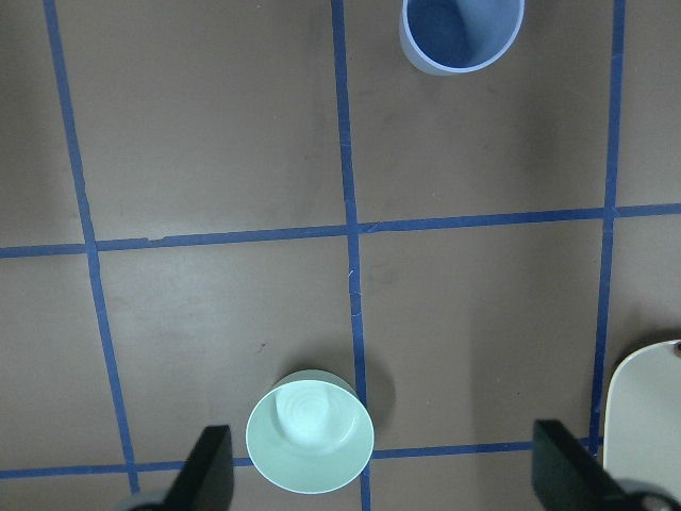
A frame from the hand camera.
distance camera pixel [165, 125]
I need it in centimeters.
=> approximately 43.7 cm
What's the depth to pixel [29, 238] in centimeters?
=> approximately 46.1 cm
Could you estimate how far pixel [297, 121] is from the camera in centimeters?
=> approximately 43.6 cm
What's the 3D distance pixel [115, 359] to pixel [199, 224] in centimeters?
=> approximately 16.4 cm
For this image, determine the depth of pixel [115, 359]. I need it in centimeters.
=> approximately 48.9 cm
